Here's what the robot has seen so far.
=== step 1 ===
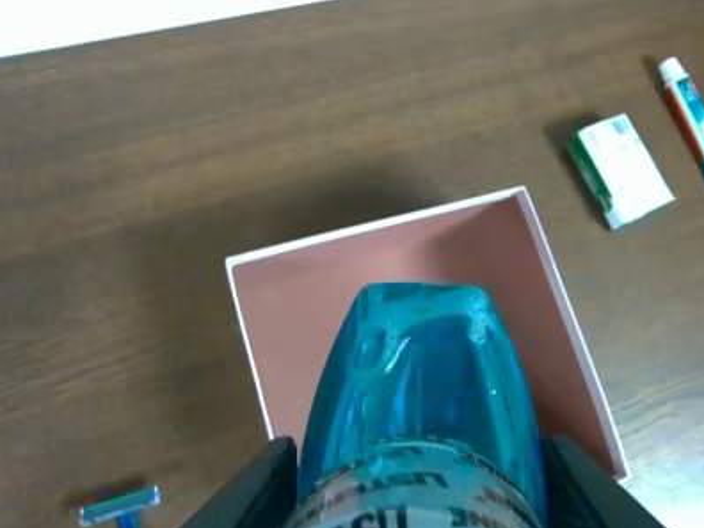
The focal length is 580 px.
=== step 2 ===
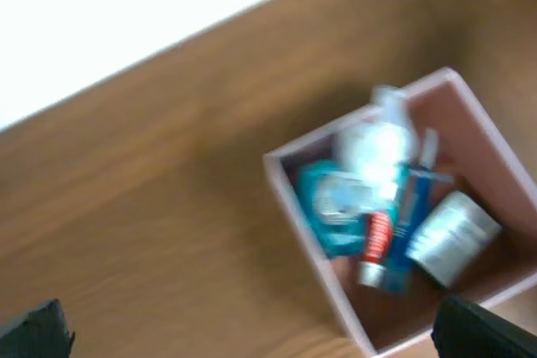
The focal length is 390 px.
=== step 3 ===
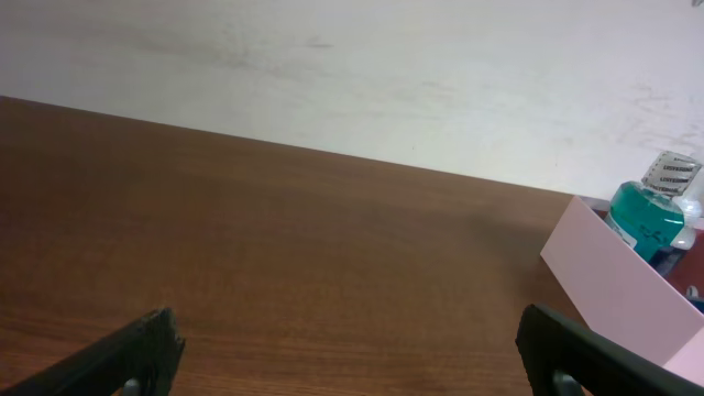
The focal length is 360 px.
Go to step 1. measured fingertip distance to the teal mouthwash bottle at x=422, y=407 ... 1.8 cm
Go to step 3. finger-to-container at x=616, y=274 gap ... 36.9 cm
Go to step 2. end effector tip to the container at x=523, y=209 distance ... 35.1 cm
